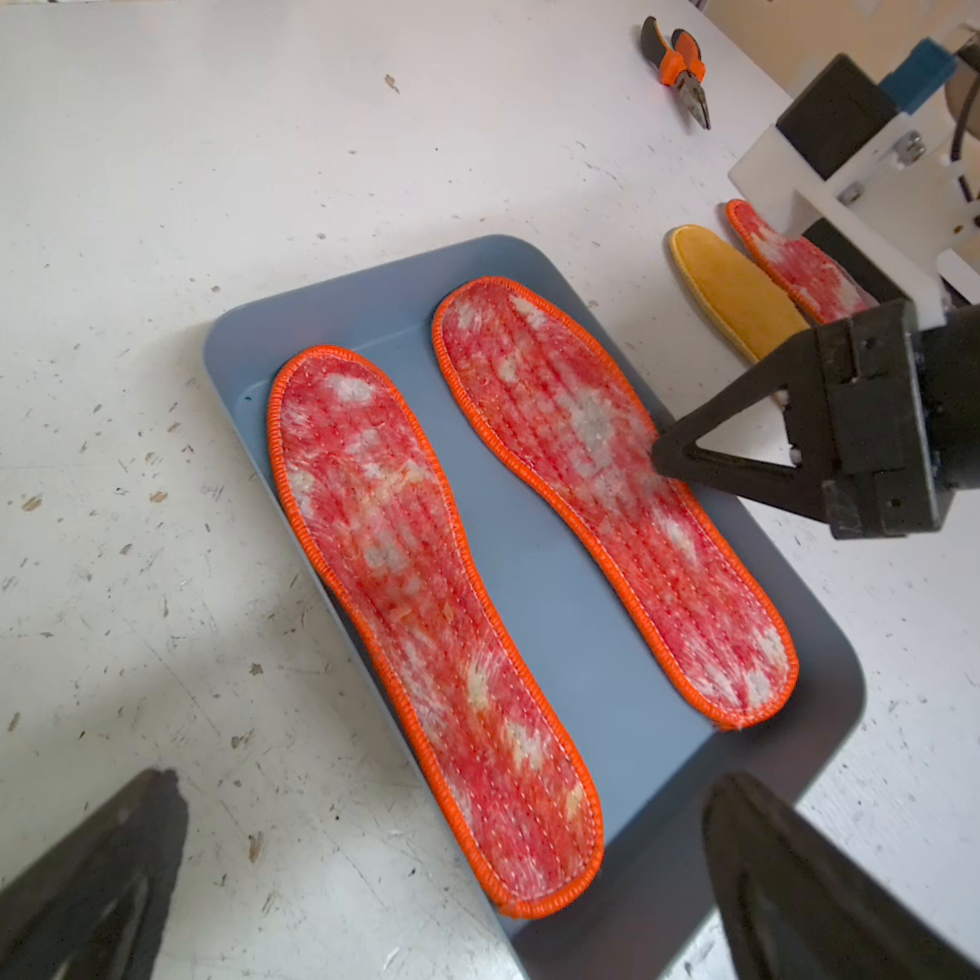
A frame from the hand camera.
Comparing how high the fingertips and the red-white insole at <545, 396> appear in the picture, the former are lower.
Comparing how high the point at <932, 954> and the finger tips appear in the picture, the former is lower.
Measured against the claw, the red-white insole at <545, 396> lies right.
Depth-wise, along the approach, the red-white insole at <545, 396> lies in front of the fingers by 21.4cm.
